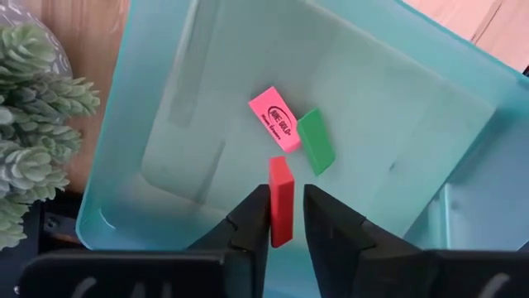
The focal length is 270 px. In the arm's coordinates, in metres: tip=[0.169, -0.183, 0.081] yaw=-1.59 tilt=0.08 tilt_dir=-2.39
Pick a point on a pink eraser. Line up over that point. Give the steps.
Pink eraser: at (269, 107)
Going straight down, the gripper lands at: (274, 128)
Offset right in the picture ~ -0.003 m
Offset up in the picture ~ 0.016 m
Picture right, in the arm's axes = (cos(yaw), sin(yaw)) = (cos(-1.59), sin(-1.59)) = (-0.019, -1.000)
Picture up, in the arm's axes = (-sin(yaw), cos(yaw)) = (1.000, -0.019)
Move = offset right * picture right + offset up * picture up = -0.003 * (-0.019, -1.000) + 0.016 * (1.000, -0.019) = (0.016, 0.003) m
Target = tip + move = (0.169, -0.183) + (0.016, 0.003) = (0.185, -0.180) m
Distance to move = sqrt(0.016**2 + 0.003**2) = 0.016 m
Lined up already (within 0.02 m)? 0.016 < 0.02, so yes
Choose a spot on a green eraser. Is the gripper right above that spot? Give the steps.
Green eraser: at (311, 128)
Going straight down, the gripper lands at: (274, 128)
Offset right in the picture ~ 0.026 m
Offset up in the picture ~ -0.001 m
Picture right, in the arm's axes = (cos(yaw), sin(yaw)) = (cos(-1.59), sin(-1.59)) = (-0.019, -1.000)
Picture up, in the arm's axes = (-sin(yaw), cos(yaw)) = (1.000, -0.019)
Move = offset right * picture right + offset up * picture up = 0.026 * (-0.019, -1.000) + (-0.001) * (1.000, -0.019) = (-0.001, -0.026) m
Target = tip + move = (0.169, -0.183) + (-0.001, -0.026) = (0.168, -0.209) m
Distance to move = sqrt((-0.001)**2 + (-0.026)**2) = 0.026 m
Lined up (within 0.02 m)? 0.026 >= 0.02, so no
